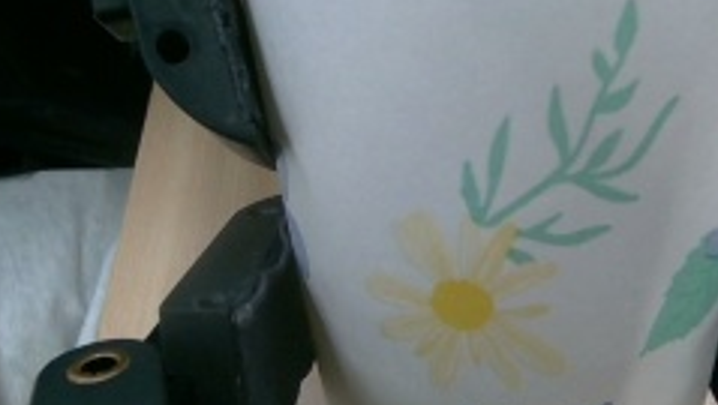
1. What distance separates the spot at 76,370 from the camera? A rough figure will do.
0.07 metres, roughly.
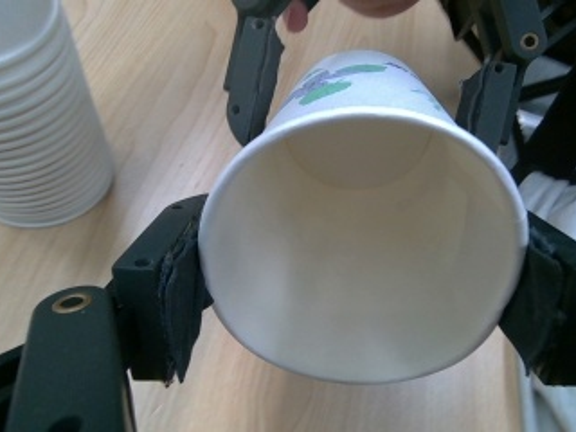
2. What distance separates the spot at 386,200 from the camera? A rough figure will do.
0.15 metres, roughly.
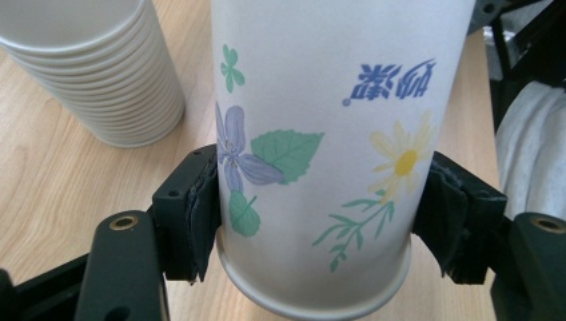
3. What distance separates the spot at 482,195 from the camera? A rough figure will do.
0.07 metres, roughly.
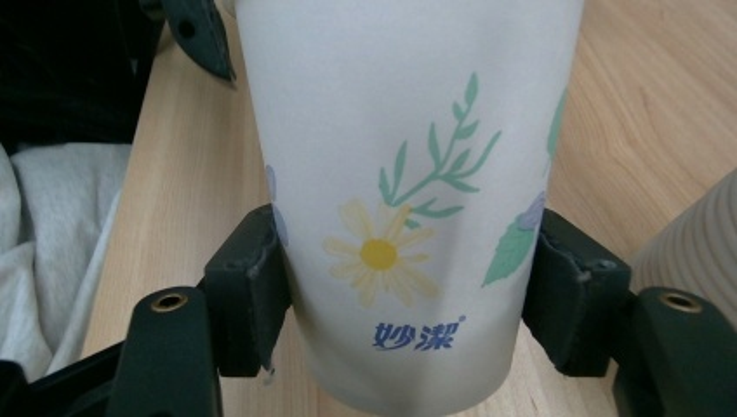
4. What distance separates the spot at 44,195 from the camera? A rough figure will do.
0.24 metres, roughly.
